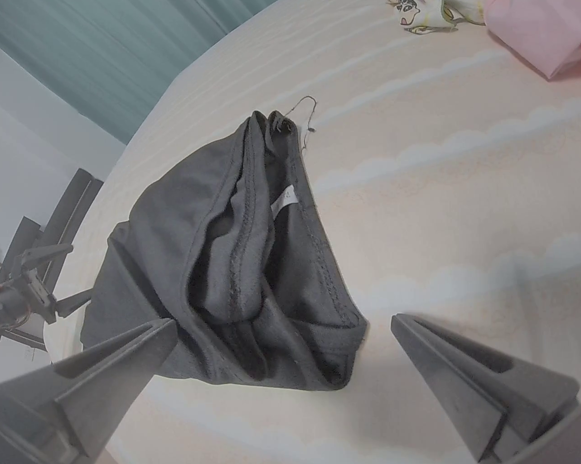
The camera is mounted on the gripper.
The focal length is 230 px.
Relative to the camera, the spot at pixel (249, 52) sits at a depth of 44.8 cm.
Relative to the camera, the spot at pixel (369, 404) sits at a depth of 8.9 cm.
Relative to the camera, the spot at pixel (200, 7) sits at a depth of 97.4 cm.
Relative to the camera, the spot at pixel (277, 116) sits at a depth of 18.8 cm.
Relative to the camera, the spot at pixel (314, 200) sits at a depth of 15.5 cm.
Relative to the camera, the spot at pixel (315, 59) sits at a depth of 25.2 cm.
